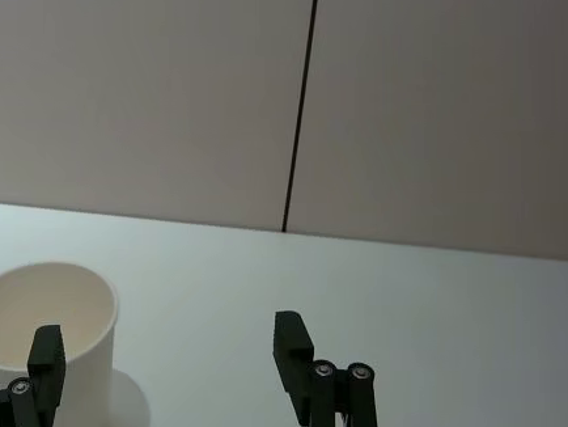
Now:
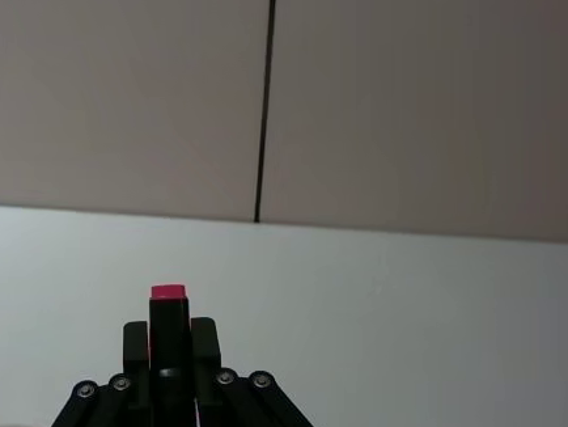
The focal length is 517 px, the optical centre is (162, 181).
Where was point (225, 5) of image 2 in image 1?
[279, 110]
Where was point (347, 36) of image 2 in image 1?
[372, 138]
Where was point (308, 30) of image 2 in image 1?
[342, 132]
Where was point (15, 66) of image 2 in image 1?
[107, 145]
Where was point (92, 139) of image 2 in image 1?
[159, 210]
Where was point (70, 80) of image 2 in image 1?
[149, 160]
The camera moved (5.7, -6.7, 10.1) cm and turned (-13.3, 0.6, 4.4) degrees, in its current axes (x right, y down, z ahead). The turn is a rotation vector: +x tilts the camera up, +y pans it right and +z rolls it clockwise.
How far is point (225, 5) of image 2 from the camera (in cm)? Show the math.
Match in image 1: (279, 110)
Lens distortion: small
Without the rotation = (279, 110) rotated by (13.3, -0.6, -4.4) degrees = (270, -28)
Shift in x = 270 − 225 = 45 px
Pixels from centre = 270 − 162 = 108 px
Depth = (focal length × move right − pixels from centre × move ahead) / shift = (517 × 5.7 − 108 × 10.1) / 45 = (2946.9 − 1090.8) / 45 = 1856.1 / 45 = 41.2 cm
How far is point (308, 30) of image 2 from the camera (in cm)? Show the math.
Match in image 1: (342, 132)
Lens distortion: small
Without the rotation = (342, 132) rotated by (13.3, -0.6, -4.4) degrees = (336, -8)
Shift in y = -8 − 30 = -38 px
Pixels from centre = -8 − 181 = -189 px
Depth = (focal length × move down − pixels from centre × move ahead) / shift = (517 × (-6.7) − (-189) × 10.1) / (-38) = (-3463.9 − (-1908.9)) / (-38) = -1555 / (-38) = 40.9 cm
